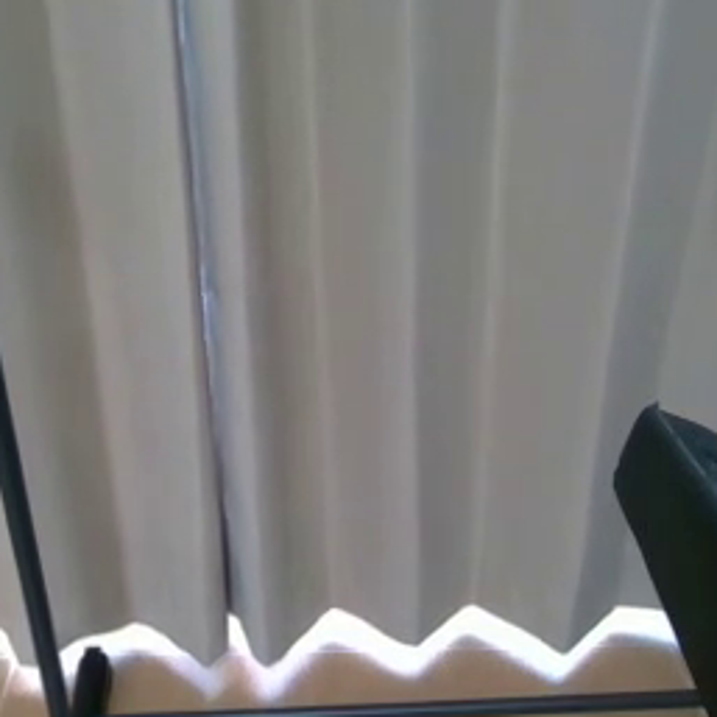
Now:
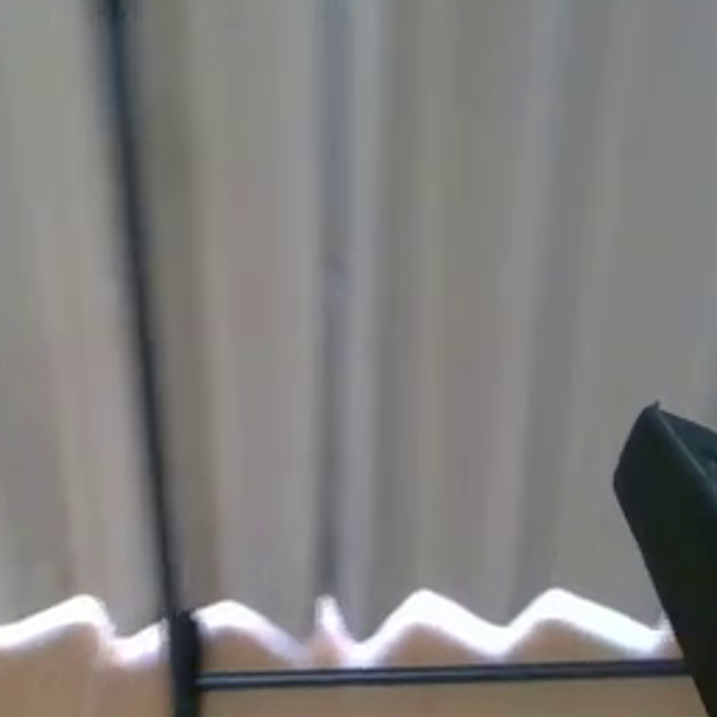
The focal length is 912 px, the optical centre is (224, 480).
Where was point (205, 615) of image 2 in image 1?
[108, 640]
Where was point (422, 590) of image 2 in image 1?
[333, 608]
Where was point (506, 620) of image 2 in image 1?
[418, 651]
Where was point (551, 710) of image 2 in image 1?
out of view
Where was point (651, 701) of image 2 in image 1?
out of view
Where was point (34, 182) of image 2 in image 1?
out of view
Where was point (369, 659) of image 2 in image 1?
[275, 694]
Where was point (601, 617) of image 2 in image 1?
[517, 647]
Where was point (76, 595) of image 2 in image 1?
out of view
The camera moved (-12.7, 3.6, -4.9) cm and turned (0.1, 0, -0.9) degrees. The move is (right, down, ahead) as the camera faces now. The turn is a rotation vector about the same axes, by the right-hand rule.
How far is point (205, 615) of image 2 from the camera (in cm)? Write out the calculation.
Match in image 1: (108, 640)
Lens distortion: small
Corrected for the turn = (108, 640) rotated by (-0.1, 0, 0.9) degrees = (105, 640)
Disparity in x = 105 - 205 = -100 px
Pixels from centre = 105 - 224 = -119 px
Depth = (focal length * move right - pixels from centre * move ahead) / disparity = (912 * (-12.7) - (-119) * (-4.9)) / (-100) = (-11582.4 - 583.1) / (-100) = -12165.5 / (-100) = 121.7 cm
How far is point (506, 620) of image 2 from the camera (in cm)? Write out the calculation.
Match in image 1: (418, 651)
Lens distortion: small
Corrected for the turn = (418, 651) rotated by (-0.1, 0, 0.9) degrees = (415, 656)
Disparity in x = 415 - 506 = -91 px
Pixels from centre = 415 - 224 = 191 px
Depth = (focal length * move right - pixels from centre * move ahead) / disparity = (912 * (-12.7) - 191 * (-4.9)) / (-91) = (-11582.4 - (-935.9)) / (-91) = -10646.5 / (-91) = 117.0 cm
